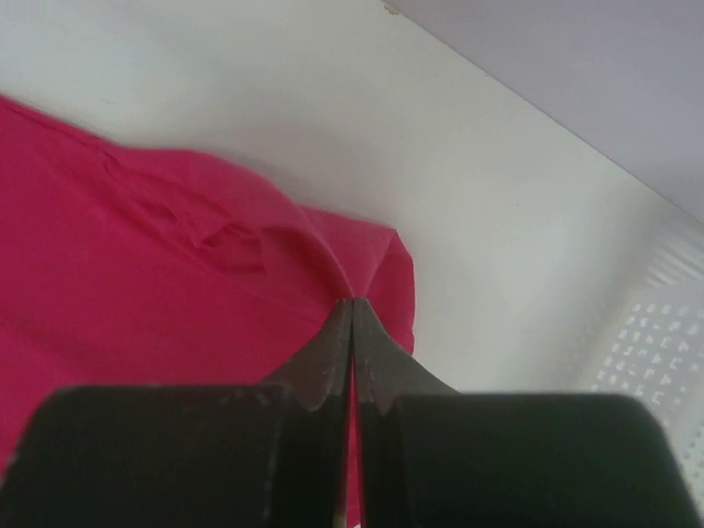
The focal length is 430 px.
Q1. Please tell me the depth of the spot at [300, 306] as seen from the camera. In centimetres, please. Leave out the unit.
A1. 26.1

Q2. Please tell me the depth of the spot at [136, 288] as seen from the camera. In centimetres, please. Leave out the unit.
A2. 24.8

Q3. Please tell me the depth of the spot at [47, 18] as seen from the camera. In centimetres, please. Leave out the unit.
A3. 23.3

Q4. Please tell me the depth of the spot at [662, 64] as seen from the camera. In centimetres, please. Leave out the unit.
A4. 20.7

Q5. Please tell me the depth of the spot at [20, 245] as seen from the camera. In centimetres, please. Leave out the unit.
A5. 23.6

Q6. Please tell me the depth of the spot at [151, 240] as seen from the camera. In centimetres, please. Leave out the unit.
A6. 24.5

